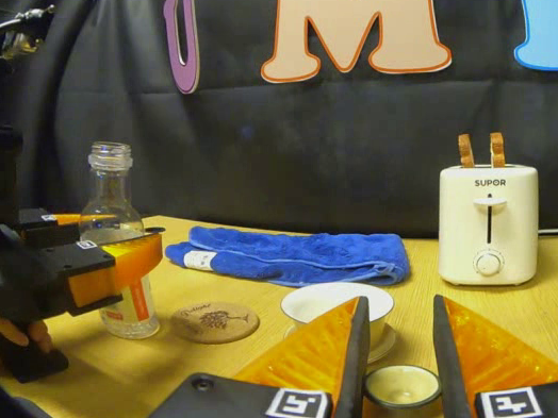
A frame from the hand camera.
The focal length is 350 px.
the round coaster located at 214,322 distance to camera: 345 millimeters
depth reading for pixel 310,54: 579 millimeters
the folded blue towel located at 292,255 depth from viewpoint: 500 millimeters
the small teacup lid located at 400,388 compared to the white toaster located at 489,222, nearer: The small teacup lid
